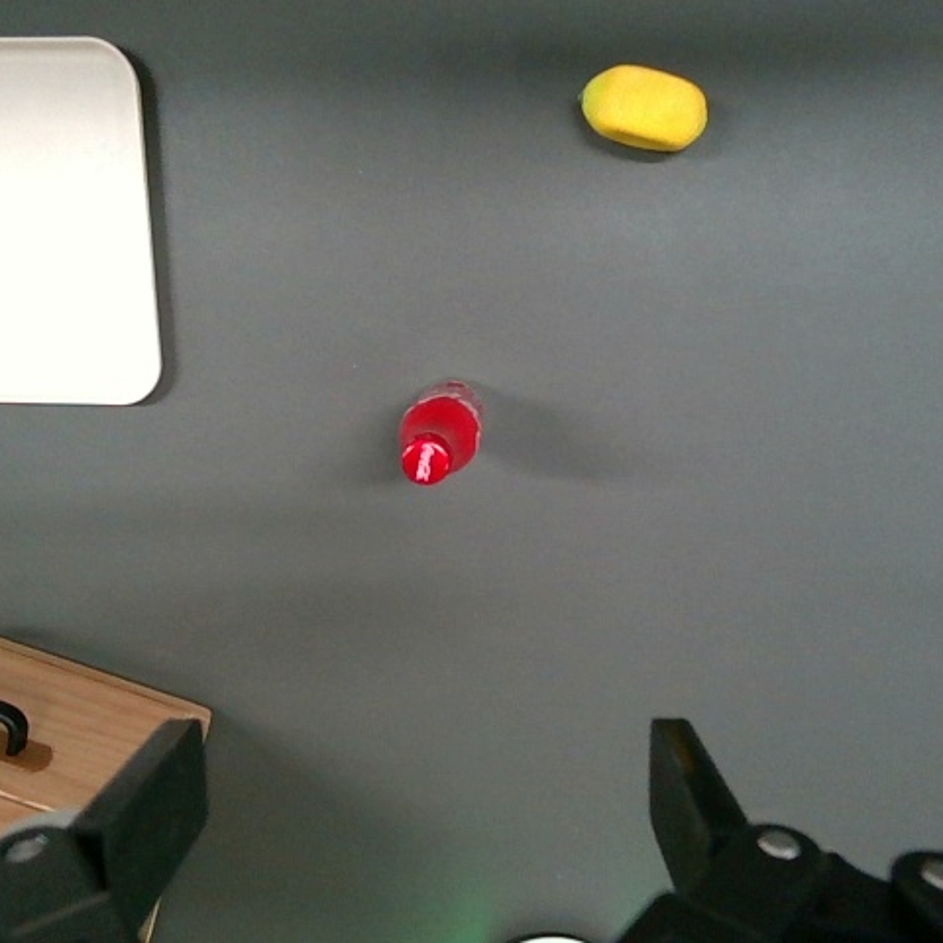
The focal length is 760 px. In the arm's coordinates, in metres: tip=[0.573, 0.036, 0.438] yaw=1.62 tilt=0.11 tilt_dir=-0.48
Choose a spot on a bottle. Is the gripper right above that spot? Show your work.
Bottle: at (439, 437)
Going straight down, the gripper lands at: (488, 412)
Error right in the picture ≈ -0.022 m
Error up in the picture ≈ 0.011 m (as if seen from straight overhead; perspective puts the point's pixel below the landing spot)
Picture right, in the arm's axes = (cos(yaw), sin(yaw)) = (cos(1.62), sin(1.62)) = (-0.049, 0.999)
Picture up, in the arm's axes = (-sin(yaw), cos(yaw)) = (-0.999, -0.049)
Move = error right * picture right + error up * picture up = -0.022 * (-0.049, 0.999) + 0.011 * (-0.999, -0.049) = (-0.010, -0.023) m
Goal = tip + move = (0.573, 0.036) + (-0.010, -0.023) = (0.563, 0.013) m
Length of the move = sqrt((-0.010)^2 + (-0.023)^2) = 0.025 m
Lined up (within 0.02 m)? 0.025 >= 0.02, so no
